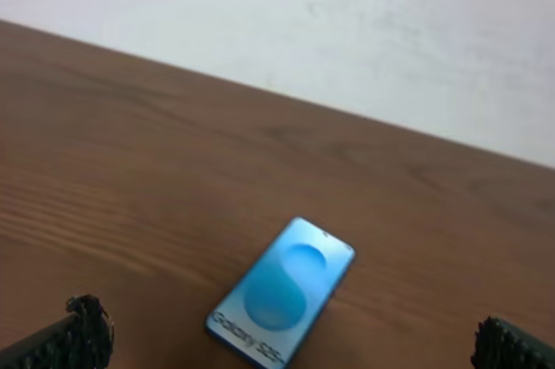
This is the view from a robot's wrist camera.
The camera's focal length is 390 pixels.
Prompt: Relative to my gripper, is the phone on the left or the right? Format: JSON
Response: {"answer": "left"}

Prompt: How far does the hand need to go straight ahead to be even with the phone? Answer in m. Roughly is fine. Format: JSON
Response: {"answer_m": 0.18}

